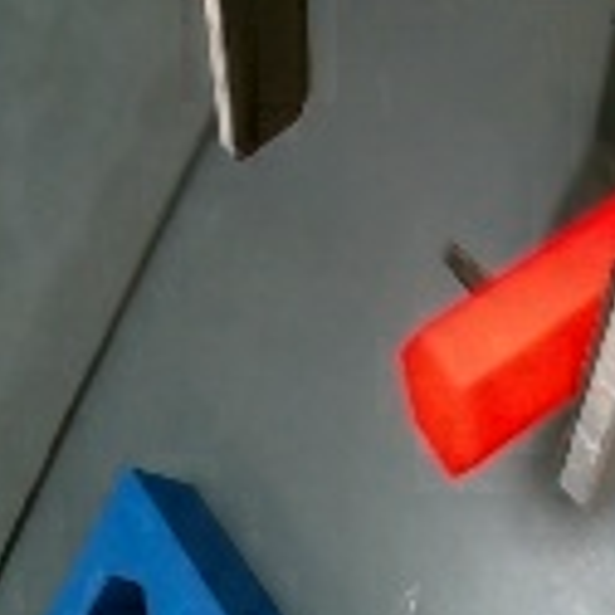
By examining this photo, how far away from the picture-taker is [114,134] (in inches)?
18.13

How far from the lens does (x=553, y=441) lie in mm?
326

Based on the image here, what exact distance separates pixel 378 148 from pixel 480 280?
13.5 centimetres

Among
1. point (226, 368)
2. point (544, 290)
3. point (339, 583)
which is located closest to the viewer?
point (544, 290)

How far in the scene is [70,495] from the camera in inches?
18.57

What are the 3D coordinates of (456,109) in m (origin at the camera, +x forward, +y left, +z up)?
(0.390, -0.075, 0.074)

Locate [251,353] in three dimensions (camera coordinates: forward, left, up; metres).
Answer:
(0.423, 0.030, -0.020)

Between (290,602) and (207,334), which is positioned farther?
(207,334)

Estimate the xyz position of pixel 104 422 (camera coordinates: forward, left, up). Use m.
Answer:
(0.470, 0.122, -0.053)

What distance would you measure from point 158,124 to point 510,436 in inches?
11.66

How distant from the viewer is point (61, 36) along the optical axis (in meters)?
0.449

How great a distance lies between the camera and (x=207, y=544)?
0.380m

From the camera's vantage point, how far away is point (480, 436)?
0.742 ft

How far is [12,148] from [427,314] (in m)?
0.248

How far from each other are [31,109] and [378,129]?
7.73 inches

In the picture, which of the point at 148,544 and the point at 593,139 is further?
the point at 148,544

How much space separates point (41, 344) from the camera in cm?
47.1

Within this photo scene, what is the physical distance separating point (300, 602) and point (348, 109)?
19.9 cm

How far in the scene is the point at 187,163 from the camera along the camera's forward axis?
470 mm

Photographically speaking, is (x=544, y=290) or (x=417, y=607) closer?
(x=544, y=290)

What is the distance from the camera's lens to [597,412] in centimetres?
12.0

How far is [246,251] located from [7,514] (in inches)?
7.84

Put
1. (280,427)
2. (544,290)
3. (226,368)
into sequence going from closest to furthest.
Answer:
(544,290) → (280,427) → (226,368)
